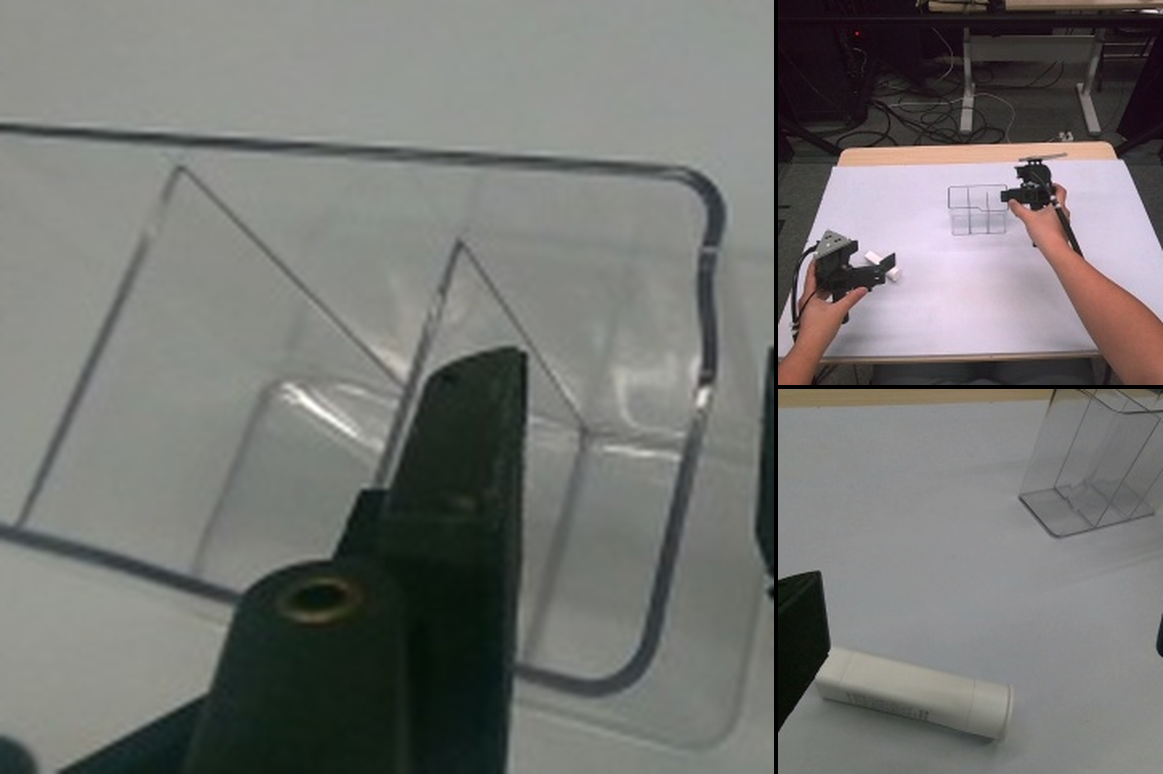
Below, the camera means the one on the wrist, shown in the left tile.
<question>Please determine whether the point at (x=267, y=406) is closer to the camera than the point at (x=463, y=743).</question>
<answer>No.</answer>
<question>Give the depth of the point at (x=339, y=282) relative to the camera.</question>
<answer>27.0 centimeters.</answer>
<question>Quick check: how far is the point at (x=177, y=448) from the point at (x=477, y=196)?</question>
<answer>9.8 centimeters.</answer>
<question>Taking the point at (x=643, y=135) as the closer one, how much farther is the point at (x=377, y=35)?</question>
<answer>5.4 centimeters.</answer>
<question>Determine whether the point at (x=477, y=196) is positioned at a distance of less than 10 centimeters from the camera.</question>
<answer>No.</answer>
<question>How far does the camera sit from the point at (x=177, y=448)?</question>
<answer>27.0 centimeters.</answer>
